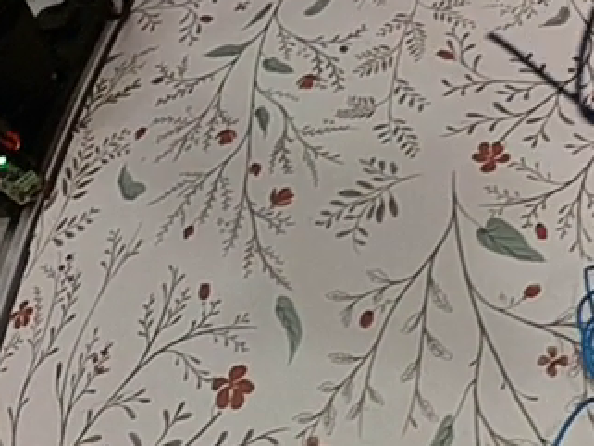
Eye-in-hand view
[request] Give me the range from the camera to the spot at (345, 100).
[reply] The camera is 0.34 m from the spot at (345, 100).
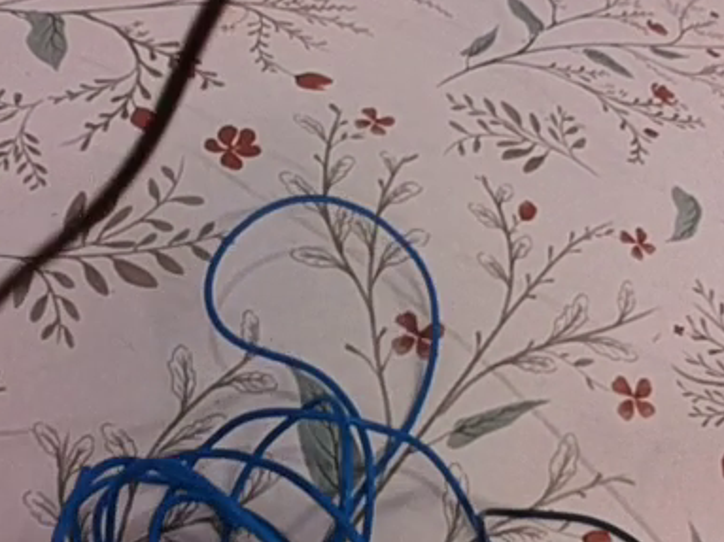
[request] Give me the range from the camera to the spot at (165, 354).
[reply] The camera is 0.15 m from the spot at (165, 354).
